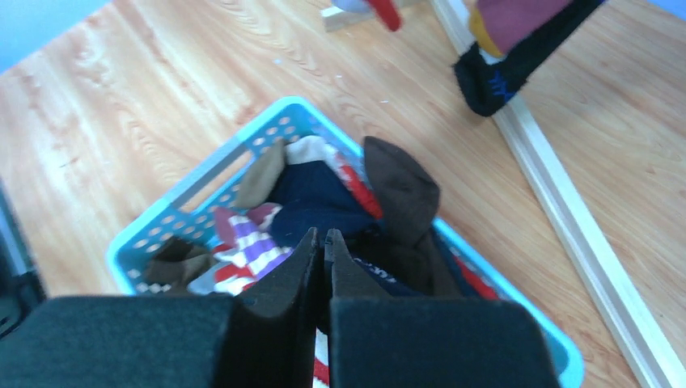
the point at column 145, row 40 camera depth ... 475 mm
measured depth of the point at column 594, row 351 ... 277 mm
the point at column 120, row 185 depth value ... 399 mm
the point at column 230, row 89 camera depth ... 423 mm
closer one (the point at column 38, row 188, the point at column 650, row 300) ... the point at column 650, row 300
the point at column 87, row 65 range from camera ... 474 mm
